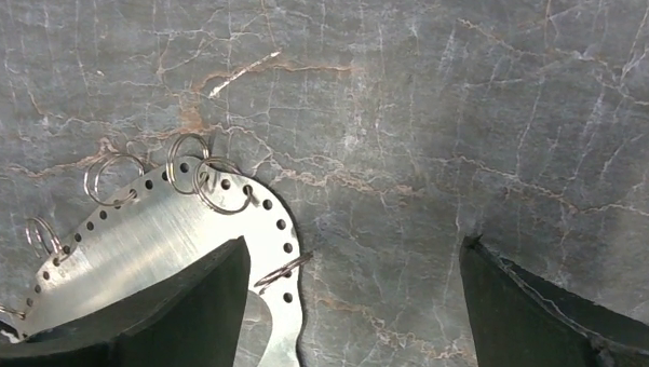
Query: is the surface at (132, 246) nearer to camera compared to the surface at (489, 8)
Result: No.
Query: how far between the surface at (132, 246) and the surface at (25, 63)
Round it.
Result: 0.09 m
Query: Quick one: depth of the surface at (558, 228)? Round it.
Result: Estimated at 0.14 m.
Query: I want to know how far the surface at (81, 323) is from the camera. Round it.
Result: Somewhere near 0.09 m.
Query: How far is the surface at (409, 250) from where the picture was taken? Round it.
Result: The depth is 0.16 m.
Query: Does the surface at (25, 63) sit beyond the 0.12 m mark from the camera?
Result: Yes.
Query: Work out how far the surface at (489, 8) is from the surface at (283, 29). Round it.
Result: Around 0.07 m, point to point.
